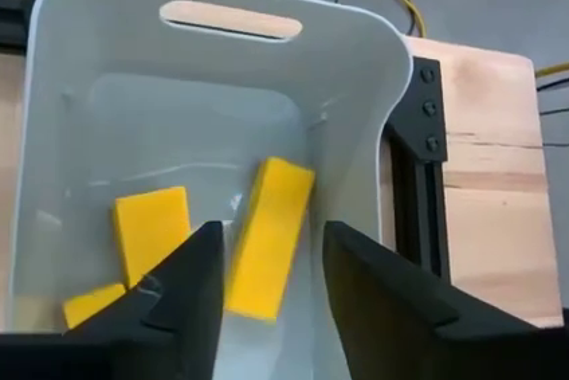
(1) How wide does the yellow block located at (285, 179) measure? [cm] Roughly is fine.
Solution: Around 3 centimeters.
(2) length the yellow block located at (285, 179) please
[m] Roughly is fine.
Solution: Around 0.07 meters.
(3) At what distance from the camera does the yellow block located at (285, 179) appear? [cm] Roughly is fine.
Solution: Around 21 centimeters.
